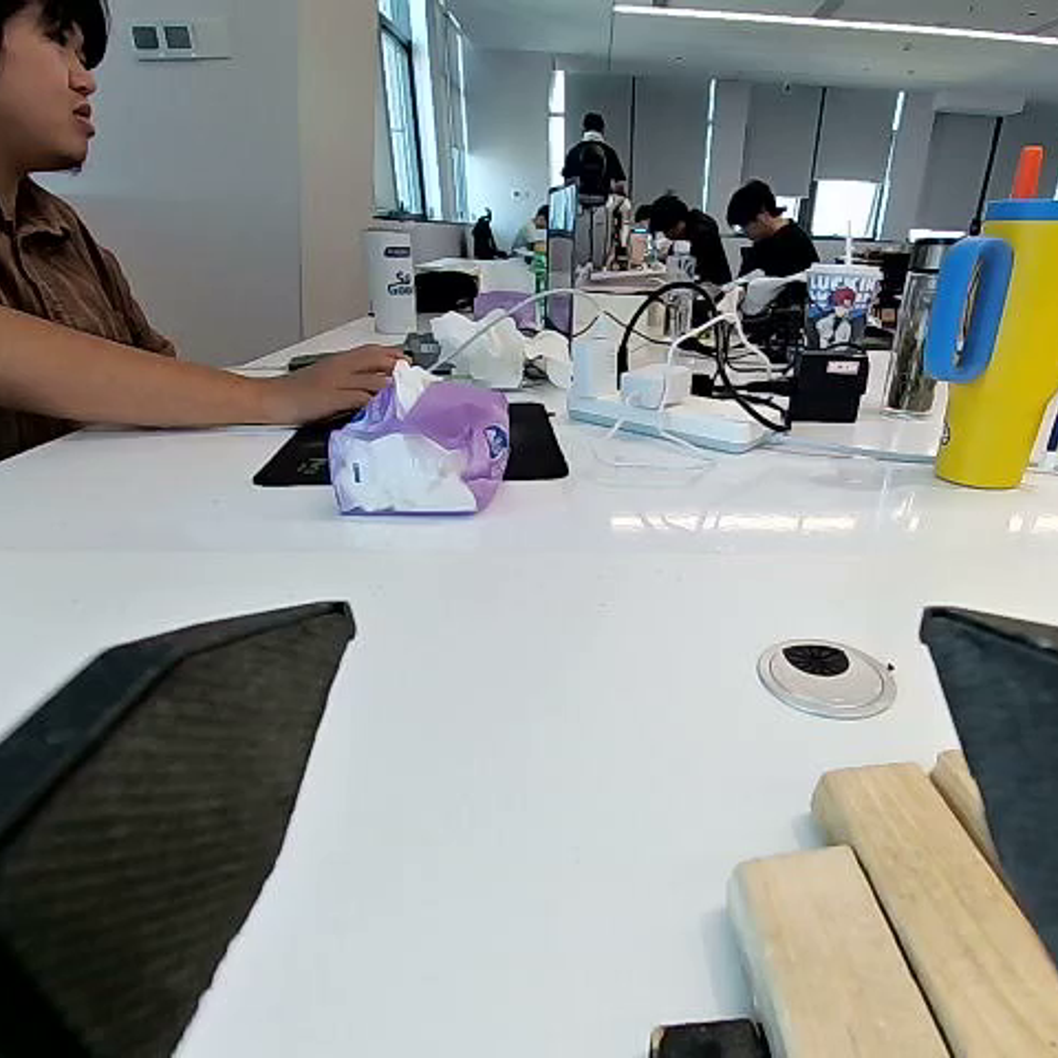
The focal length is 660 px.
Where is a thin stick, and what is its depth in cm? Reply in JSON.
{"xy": [827, 970], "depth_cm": 15.7}
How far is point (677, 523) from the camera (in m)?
0.47
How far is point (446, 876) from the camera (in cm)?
20.4
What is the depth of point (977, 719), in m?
0.08
